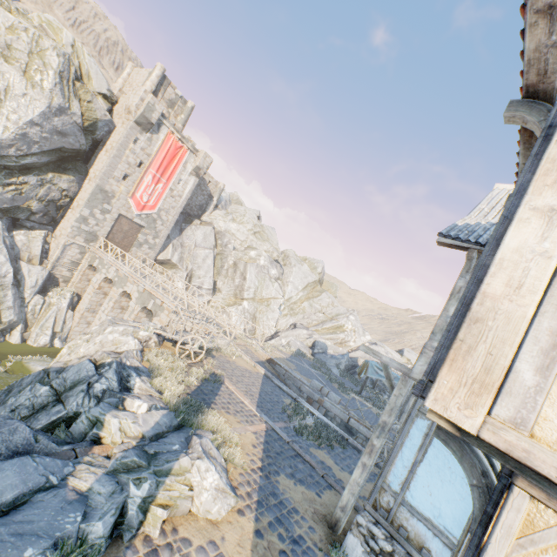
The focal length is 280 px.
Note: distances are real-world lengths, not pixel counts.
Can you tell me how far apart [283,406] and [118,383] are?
6.87 m

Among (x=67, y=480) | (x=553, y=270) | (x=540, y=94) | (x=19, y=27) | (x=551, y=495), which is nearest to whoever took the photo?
(x=551, y=495)

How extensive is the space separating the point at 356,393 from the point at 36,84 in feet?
109

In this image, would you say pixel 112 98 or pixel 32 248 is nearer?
pixel 32 248

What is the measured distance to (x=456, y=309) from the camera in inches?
82.1

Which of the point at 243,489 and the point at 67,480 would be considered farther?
the point at 243,489

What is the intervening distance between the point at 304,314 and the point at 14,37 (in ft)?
120

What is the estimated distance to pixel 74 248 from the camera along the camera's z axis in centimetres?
2516

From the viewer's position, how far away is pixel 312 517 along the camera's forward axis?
21.4ft

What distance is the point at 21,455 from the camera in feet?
14.4

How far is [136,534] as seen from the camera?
4.19 metres

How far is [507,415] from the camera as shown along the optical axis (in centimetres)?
150

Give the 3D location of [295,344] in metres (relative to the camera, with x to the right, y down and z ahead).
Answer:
(1.80, 6.96, 29.48)

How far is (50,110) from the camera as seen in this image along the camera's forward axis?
67.1ft

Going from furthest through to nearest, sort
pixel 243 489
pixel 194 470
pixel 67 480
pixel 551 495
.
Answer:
pixel 243 489
pixel 194 470
pixel 67 480
pixel 551 495

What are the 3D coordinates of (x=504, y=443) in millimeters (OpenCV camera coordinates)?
(1187, 867, 1464)

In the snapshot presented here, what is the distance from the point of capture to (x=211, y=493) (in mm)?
5223

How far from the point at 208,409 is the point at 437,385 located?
8451mm

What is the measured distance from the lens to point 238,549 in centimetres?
481

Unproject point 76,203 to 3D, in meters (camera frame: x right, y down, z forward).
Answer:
(-18.19, -6.77, 25.03)

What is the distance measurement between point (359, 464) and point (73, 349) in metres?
9.33

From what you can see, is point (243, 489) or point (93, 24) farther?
point (93, 24)

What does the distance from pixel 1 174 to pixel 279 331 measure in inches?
1172
